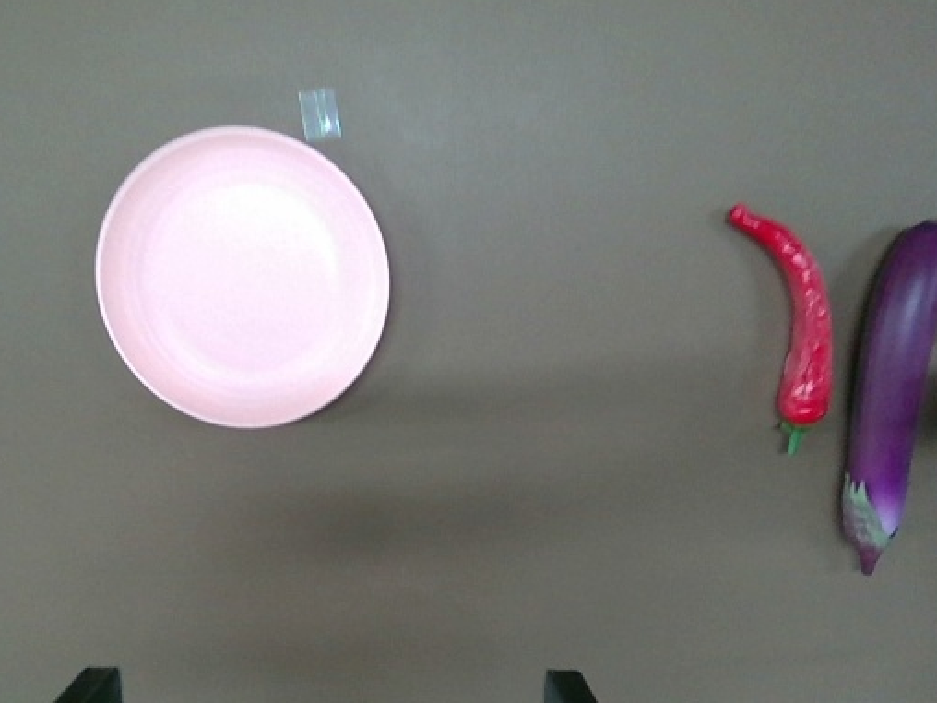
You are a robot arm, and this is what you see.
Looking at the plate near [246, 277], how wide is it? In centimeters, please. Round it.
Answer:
around 19 cm
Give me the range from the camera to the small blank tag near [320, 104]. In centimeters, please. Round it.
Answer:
around 47 cm
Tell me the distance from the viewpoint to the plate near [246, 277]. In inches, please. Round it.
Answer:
around 19 in
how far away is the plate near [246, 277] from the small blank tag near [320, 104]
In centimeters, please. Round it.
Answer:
around 12 cm
